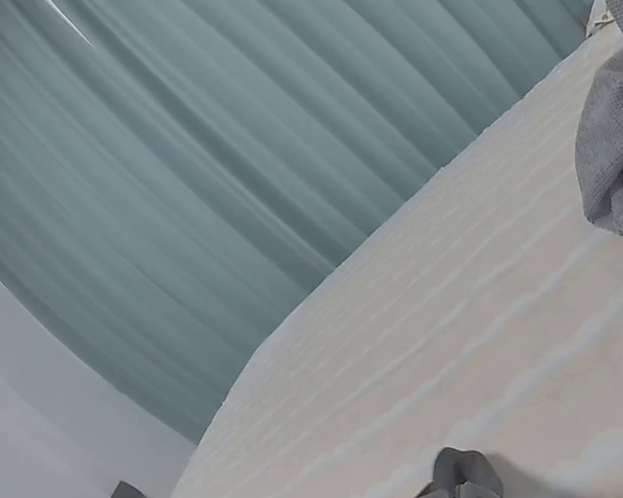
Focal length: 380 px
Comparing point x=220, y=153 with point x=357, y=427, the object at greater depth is point x=220, y=153.
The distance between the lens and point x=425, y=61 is four feet.
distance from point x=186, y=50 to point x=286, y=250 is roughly three feet
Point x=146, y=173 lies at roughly five feet from the camera.
